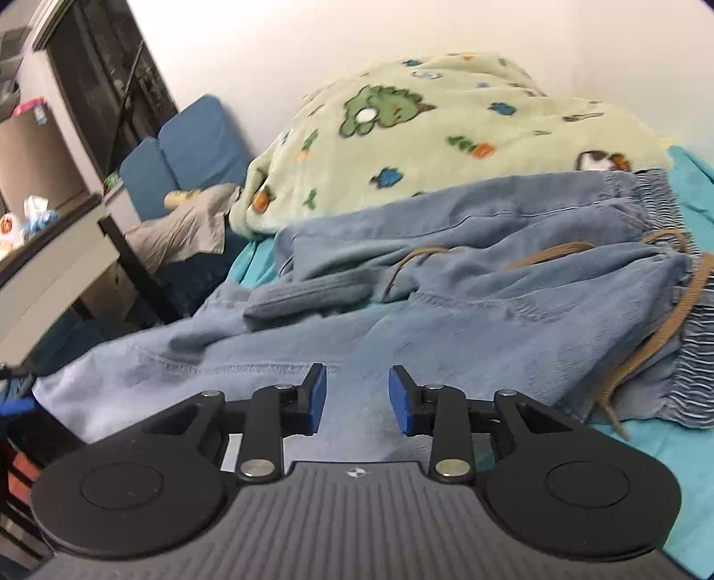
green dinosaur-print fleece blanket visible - yes
